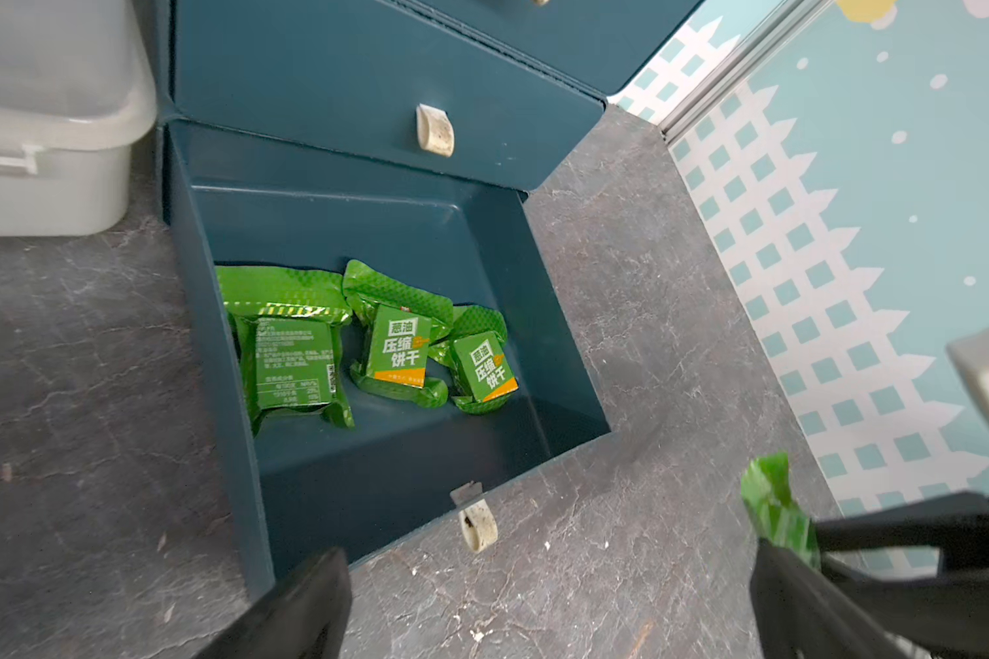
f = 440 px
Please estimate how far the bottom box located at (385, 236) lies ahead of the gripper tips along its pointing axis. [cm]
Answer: 22.9
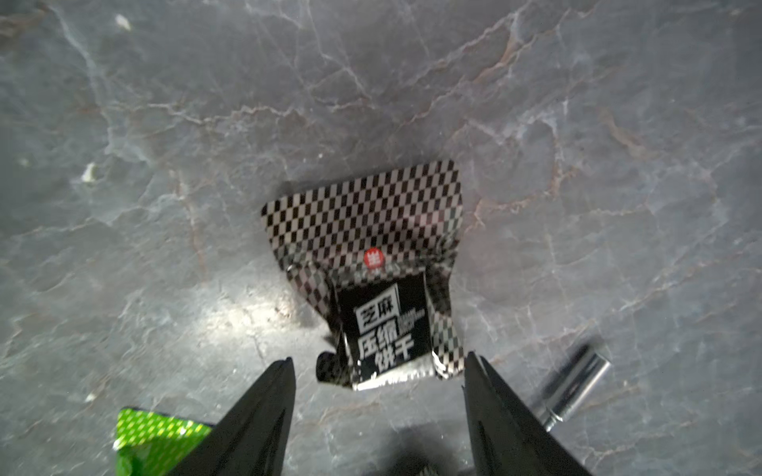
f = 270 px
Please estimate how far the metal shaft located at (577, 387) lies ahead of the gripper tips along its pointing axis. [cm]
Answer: 1.7
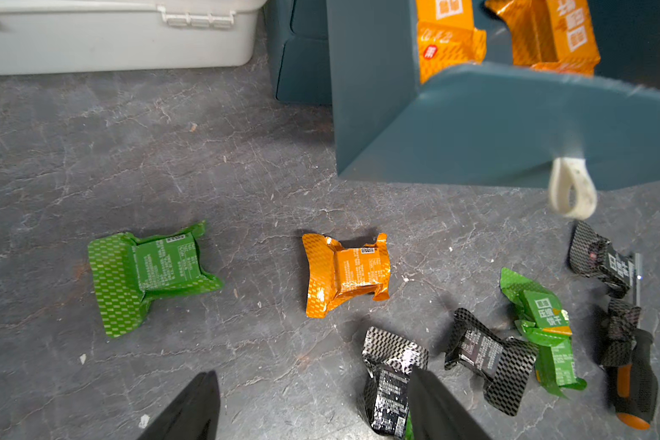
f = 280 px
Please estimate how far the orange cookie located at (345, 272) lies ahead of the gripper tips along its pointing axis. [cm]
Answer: 14.2
